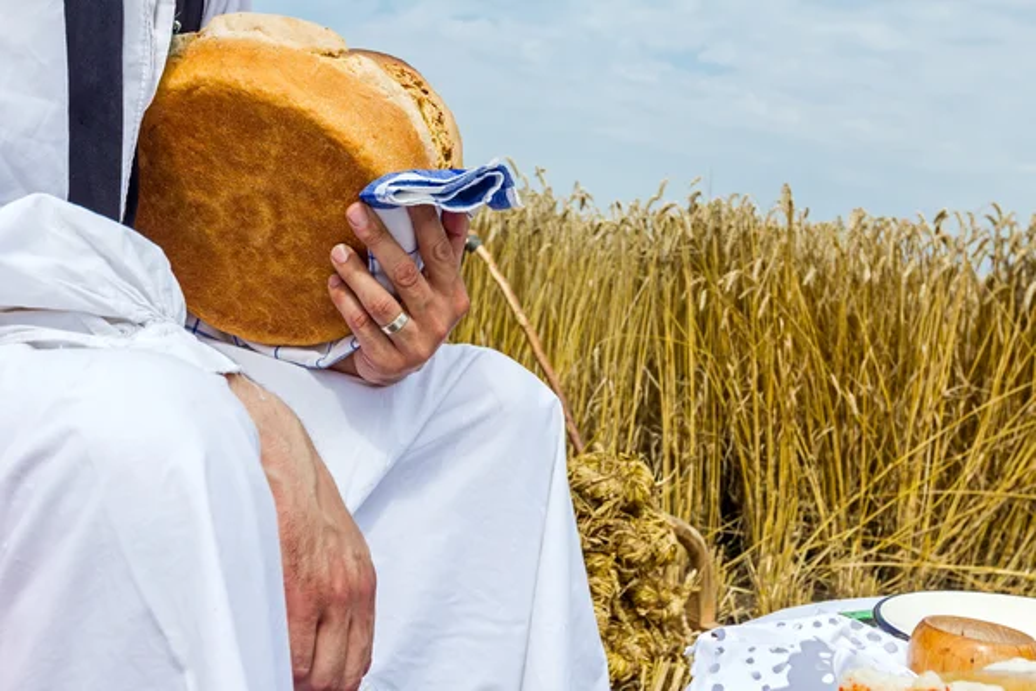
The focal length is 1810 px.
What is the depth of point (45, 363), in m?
1.033
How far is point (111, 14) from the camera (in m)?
1.211
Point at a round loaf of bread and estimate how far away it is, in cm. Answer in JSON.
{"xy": [275, 168], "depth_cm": 131.1}
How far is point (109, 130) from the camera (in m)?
1.214
